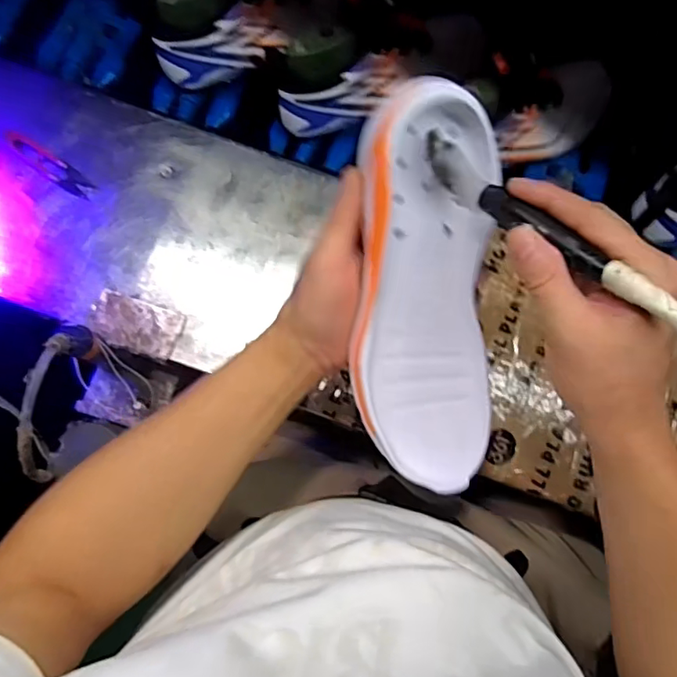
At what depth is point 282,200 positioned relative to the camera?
57.6 centimetres

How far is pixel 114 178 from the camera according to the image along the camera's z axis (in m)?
0.58

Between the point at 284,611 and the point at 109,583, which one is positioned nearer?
the point at 284,611

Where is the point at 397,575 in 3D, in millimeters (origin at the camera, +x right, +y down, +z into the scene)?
(35, 141, 327)

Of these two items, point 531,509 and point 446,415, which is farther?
point 531,509

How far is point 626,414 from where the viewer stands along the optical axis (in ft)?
0.90

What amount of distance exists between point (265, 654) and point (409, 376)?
0.636 ft

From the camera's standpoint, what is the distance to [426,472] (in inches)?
14.97

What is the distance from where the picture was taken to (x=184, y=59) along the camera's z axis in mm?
598

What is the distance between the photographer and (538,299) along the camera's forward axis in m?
0.28

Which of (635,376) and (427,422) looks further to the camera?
(427,422)

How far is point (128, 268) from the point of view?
564 mm

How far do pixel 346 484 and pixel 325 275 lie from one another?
239 millimetres

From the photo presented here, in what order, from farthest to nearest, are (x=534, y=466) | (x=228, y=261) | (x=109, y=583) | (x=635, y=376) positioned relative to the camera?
(x=228, y=261), (x=534, y=466), (x=109, y=583), (x=635, y=376)

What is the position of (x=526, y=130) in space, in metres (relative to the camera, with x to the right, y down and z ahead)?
(0.192, -0.211, 0.572)

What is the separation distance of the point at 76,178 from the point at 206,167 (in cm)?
12.9

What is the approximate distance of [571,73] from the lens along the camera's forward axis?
0.58m

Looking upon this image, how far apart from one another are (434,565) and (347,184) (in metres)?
0.24

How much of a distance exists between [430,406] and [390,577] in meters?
0.12

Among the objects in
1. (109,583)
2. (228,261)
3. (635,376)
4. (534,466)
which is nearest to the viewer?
(635,376)

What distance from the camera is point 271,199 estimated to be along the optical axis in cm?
57.7

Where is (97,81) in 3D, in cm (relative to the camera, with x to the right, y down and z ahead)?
(-26.6, -28.5, 64.8)
